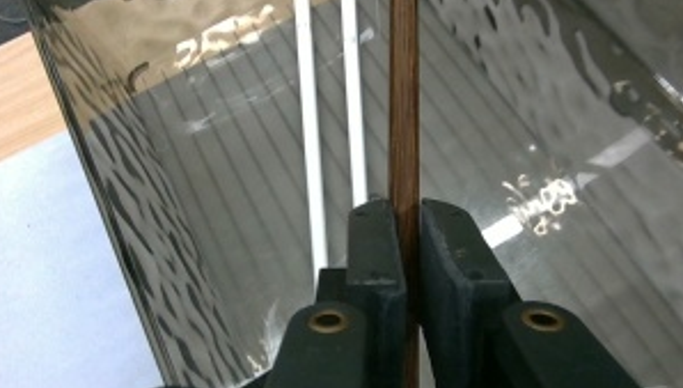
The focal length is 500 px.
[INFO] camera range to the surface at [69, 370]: 201 millimetres
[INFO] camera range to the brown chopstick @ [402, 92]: 90 millimetres
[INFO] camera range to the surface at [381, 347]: 73 millimetres
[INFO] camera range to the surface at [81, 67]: 190 millimetres
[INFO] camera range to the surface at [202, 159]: 228 millimetres
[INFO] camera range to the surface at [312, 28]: 246 millimetres
